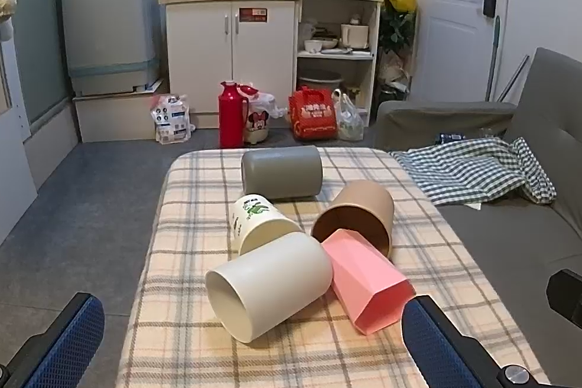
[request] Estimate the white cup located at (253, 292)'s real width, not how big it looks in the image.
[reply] 0.07 meters
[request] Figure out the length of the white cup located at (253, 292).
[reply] 0.12 meters
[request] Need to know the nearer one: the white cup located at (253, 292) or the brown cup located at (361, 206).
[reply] the white cup
